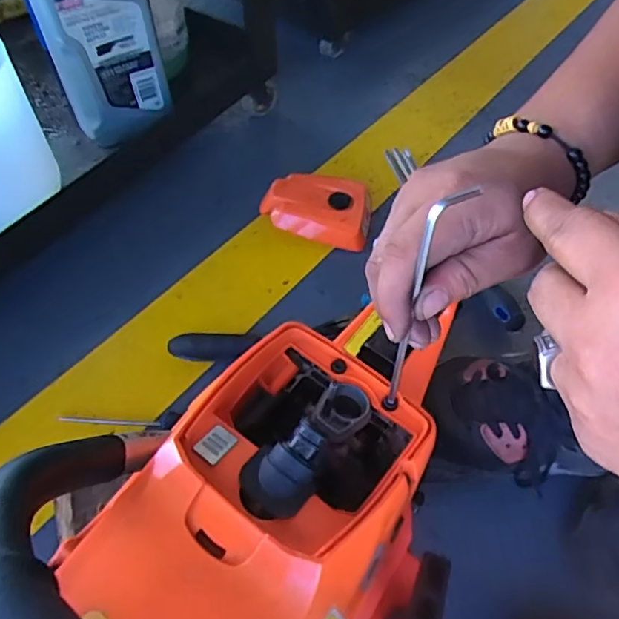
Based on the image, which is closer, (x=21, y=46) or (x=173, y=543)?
(x=173, y=543)

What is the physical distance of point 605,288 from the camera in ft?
0.590

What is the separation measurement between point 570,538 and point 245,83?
0.631 m

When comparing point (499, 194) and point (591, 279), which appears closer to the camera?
point (591, 279)

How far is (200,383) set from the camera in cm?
55.3

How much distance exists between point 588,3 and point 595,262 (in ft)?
3.492

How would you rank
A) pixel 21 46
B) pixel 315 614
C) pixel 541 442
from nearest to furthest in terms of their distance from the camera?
pixel 315 614 → pixel 541 442 → pixel 21 46

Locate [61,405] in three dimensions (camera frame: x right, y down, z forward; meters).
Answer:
(-0.232, 0.089, 0.530)

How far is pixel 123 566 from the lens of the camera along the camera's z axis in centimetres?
25.0

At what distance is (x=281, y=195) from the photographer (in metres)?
0.656

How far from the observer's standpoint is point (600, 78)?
297 millimetres

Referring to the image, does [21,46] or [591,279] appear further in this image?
[21,46]

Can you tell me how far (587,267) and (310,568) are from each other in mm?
168

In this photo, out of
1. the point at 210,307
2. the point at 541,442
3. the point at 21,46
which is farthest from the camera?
the point at 21,46

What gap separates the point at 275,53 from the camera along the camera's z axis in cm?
76.6

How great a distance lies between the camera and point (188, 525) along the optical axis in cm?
25.5

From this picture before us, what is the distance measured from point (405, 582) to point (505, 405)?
0.624 ft

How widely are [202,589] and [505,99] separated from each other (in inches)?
31.87

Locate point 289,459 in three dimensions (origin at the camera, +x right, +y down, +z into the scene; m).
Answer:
(-0.010, 0.072, 0.274)

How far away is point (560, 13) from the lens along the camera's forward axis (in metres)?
0.977

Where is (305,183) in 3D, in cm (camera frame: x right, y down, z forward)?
(-0.4, -15.5, 67.1)

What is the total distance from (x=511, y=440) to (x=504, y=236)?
24.3cm

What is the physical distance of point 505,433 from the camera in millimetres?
454
